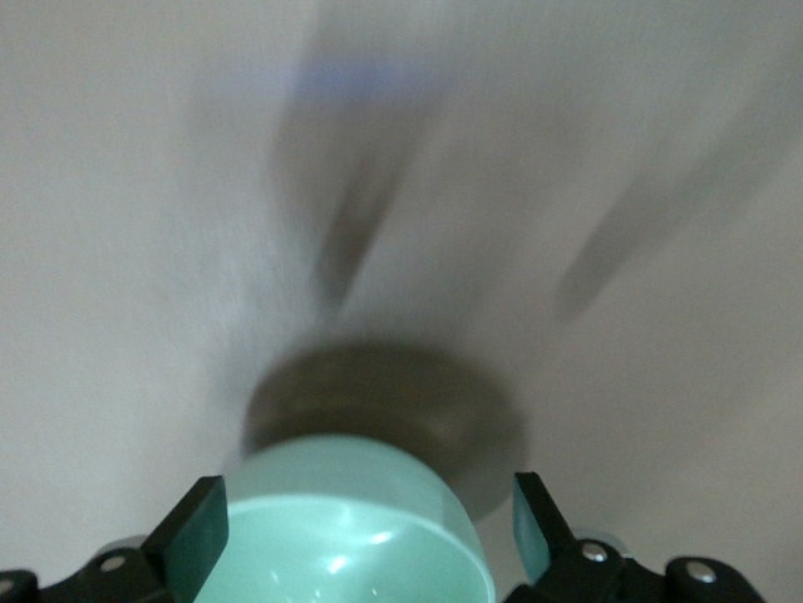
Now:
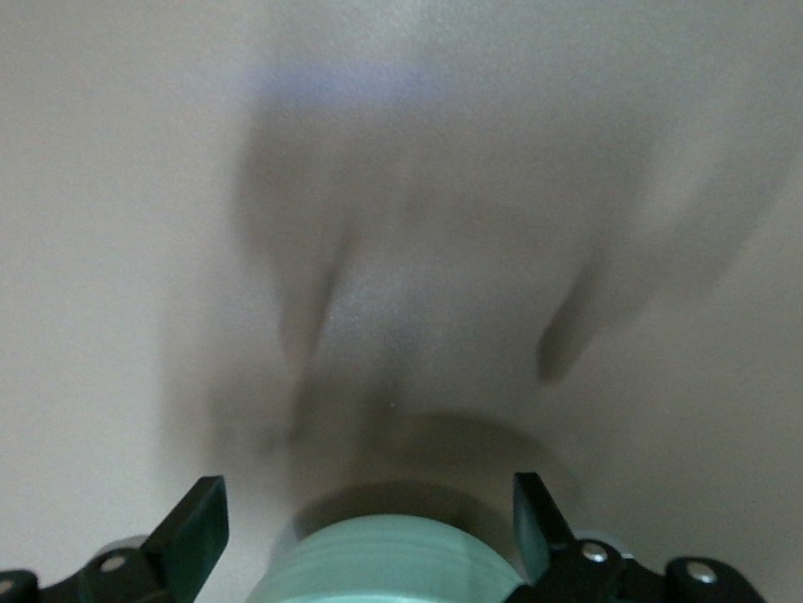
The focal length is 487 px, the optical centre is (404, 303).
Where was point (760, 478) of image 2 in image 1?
[672, 434]
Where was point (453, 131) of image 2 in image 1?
[468, 84]
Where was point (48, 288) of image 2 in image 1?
[30, 177]
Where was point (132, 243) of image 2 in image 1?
[130, 143]
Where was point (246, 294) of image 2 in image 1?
[242, 212]
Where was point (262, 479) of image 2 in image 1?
[230, 394]
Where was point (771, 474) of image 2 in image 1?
[680, 431]
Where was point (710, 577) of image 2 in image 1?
on the gripper
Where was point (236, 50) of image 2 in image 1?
out of view
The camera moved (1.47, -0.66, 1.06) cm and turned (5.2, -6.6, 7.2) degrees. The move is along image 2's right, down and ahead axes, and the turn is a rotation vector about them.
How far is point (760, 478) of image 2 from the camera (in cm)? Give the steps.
Same point in image 1: (672, 434)
Lens distortion: small
Corrected for the turn = (672, 434) rotated by (-5.2, 6.6, -7.2) degrees = (779, 452)
Shift in y = 452 - 478 = -26 px
Pixels from centre = 452 - 303 = 149 px
Depth = (focal length * move down - pixels from centre * move ahead) / shift = (487 * (-0.66) - 149 * 1.06) / (-26) = (-321.42 - 157.94) / (-26) = -479.36 / (-26) = 18.4 cm
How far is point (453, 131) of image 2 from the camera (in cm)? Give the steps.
Same point in image 1: (468, 84)
Lens distortion: small
Corrected for the turn = (468, 84) rotated by (-5.2, 6.6, -7.2) degrees = (498, 122)
Shift in x = 498 - 453 = 45 px
Pixels from centre = 498 - 404 = 94 px
Depth = (focal length * move right - pixels from centre * move ahead) / shift = (487 * 1.47 - 94 * 1.06) / 45 = (715.89 - 99.64) / 45 = 616.25 / 45 = 13.7 cm
